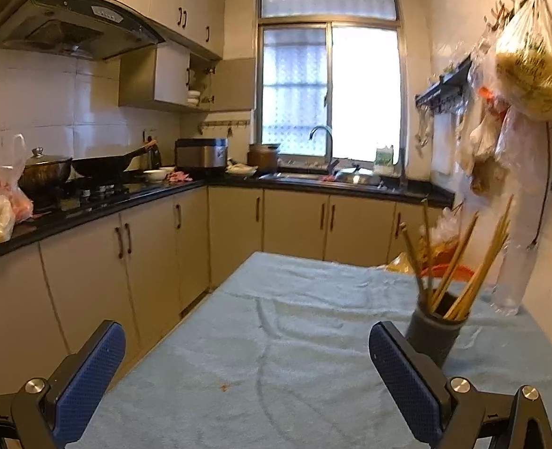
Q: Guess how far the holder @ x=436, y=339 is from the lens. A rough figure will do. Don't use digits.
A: one foot
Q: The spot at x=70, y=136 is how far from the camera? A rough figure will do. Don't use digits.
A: four feet
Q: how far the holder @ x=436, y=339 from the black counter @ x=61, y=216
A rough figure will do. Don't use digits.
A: three feet
